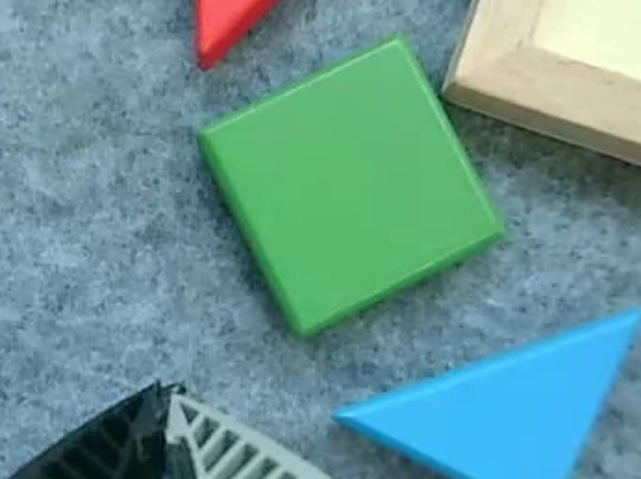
Hey, how wide's the green square in centimeters? Return JSON.
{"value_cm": 3.4}

How far back from the lens is the light blue triangle in centimeters? Return JSON.
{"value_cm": 12.3}

I want to know how far the green square is from the camera. Answer in centimeters. Return JSON.
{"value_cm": 12.5}

